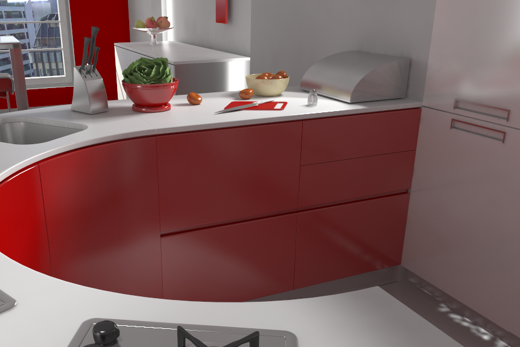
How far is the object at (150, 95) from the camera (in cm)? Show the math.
Edge pixels: (122, 84), (178, 82)
Physical size ≈ 23.0 cm
Apparent size = √((178 − 122)² + (84 − 82)²) = 56 px
Focal length ≈ 530 px
Distance from the camera = focal length × physical size ÷ apparent size = 530 × 23.0 ÷ 56 = 217.7 cm
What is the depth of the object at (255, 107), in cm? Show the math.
Edge pixels: (226, 106), (286, 105)
Physical size ≈ 25.3 cm
Apparent size = √((286 − 226)² + (106 − 105)²) = 60 px
Distance from the camera = focal length × physical size ÷ apparent size = 530 × 25.3 ÷ 60 = 223.5 cm
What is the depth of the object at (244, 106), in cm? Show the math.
Edge pixels: (214, 113), (274, 100)
Physical size ≈ 25.3 cm
Apparent size = √((274 − 214)² + (113 − 100)²) = 61 px
Distance from the camera = focal length × physical size ÷ apparent size = 530 × 25.3 ÷ 61 = 219.8 cm
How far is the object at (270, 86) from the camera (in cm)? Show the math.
Edge pixels: (246, 81), (287, 85)
Physical size ≈ 19.4 cm
Apparent size = √((287 − 246)² + (85 − 81)²) = 41 px
Distance from the camera = focal length × physical size ÷ apparent size = 530 × 19.4 ÷ 41 = 250.8 cm
